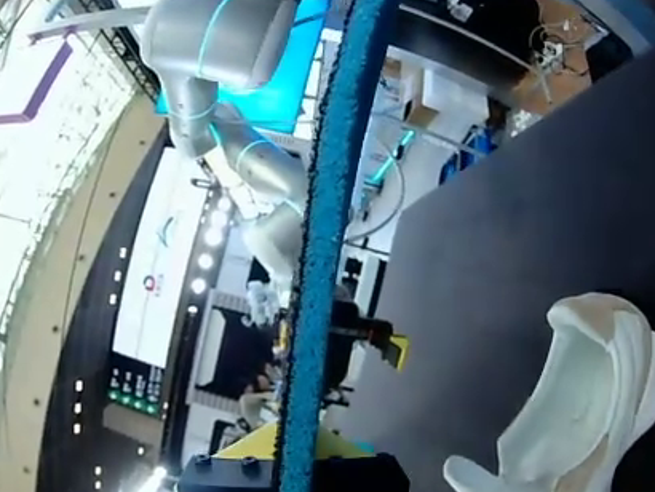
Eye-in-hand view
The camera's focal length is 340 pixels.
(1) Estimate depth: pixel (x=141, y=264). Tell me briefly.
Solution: The depth of pixel (x=141, y=264) is 561.8 centimeters.
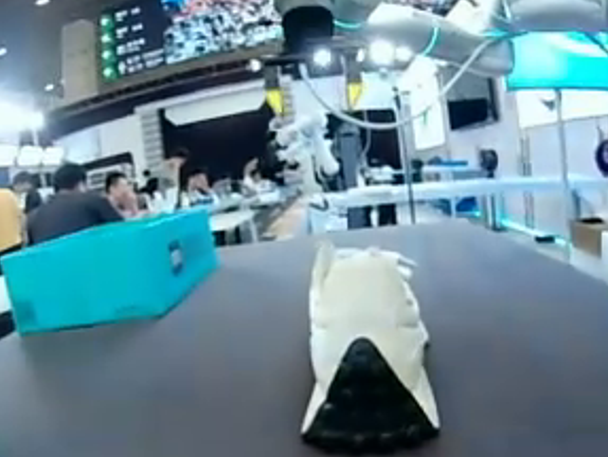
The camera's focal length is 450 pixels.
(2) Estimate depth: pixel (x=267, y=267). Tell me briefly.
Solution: The depth of pixel (x=267, y=267) is 91.2 centimeters.
